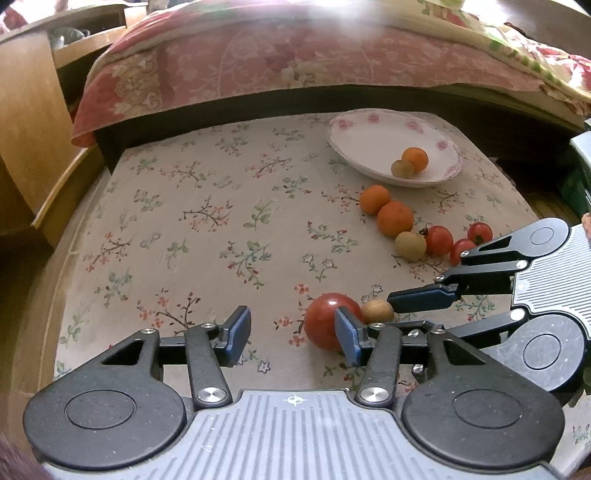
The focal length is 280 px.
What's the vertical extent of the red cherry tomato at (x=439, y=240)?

1.1 inches.

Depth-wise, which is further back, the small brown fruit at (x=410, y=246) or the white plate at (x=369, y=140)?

The white plate.

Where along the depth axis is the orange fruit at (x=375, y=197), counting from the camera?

10.4 inches.

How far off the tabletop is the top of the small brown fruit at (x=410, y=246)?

1.0 inches.

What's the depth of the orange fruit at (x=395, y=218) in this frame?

9.6 inches.

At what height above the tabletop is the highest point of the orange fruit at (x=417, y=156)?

1.6 inches.

